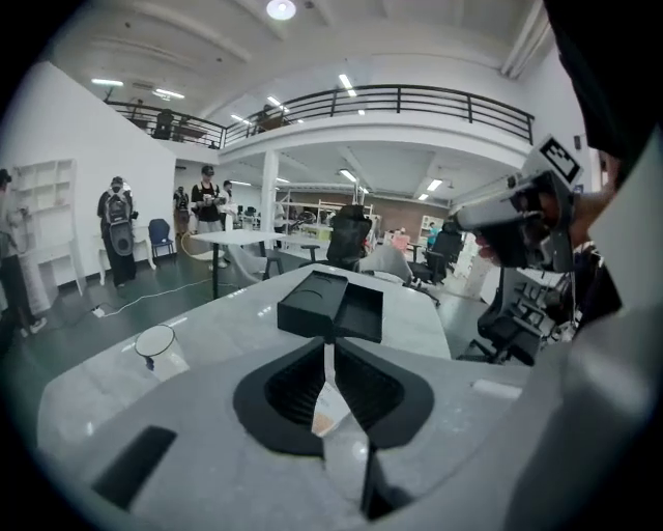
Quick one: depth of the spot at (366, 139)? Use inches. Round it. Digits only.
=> 88
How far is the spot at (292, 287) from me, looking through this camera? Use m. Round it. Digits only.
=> 0.60
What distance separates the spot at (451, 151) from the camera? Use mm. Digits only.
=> 1869
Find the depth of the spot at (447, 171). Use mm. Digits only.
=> 3322
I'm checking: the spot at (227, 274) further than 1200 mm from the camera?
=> yes
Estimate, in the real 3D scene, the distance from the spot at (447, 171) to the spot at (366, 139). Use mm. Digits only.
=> 2791
